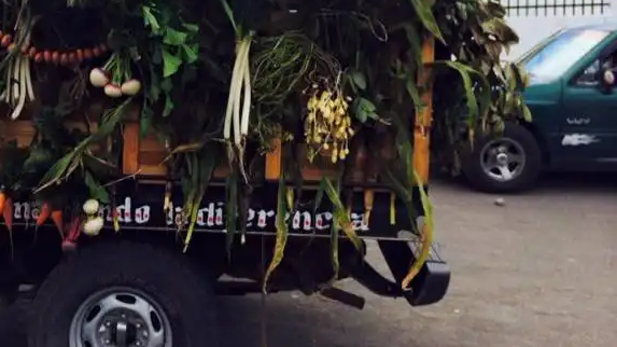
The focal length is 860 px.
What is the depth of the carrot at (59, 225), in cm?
363.5
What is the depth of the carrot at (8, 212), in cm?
368.6
